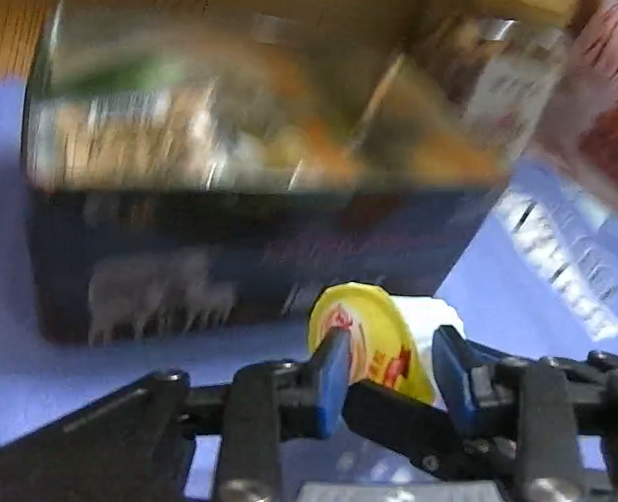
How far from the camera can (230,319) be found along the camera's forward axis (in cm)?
22.6

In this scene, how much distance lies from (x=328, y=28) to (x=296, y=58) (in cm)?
11.4

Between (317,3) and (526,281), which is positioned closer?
(526,281)

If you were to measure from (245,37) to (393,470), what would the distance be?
0.227 m

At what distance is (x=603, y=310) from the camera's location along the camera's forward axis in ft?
1.024

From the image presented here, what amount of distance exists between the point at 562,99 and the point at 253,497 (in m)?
0.462

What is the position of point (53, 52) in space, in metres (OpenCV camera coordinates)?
(-0.118, -0.084, 0.199)

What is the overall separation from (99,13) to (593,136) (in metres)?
0.408

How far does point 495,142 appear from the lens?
355 mm

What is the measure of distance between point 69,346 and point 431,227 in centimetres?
16.6

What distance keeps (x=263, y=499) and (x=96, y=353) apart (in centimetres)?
15.6

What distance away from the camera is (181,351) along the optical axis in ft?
0.698

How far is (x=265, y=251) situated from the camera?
0.203 metres

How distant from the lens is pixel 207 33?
10.06 inches

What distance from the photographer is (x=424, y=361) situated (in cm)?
14.6

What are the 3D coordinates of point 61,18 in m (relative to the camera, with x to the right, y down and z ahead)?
(-0.124, -0.107, 0.212)

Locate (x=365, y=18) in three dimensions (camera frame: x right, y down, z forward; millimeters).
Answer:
(39, -178, 368)

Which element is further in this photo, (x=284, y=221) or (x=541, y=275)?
(x=541, y=275)

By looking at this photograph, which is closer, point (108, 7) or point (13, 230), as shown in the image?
point (13, 230)

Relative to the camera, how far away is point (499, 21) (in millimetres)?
301

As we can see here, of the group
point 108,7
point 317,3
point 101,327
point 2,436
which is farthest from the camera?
point 317,3

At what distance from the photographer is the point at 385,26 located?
1.242 feet

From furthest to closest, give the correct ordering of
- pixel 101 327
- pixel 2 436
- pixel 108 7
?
pixel 108 7
pixel 101 327
pixel 2 436
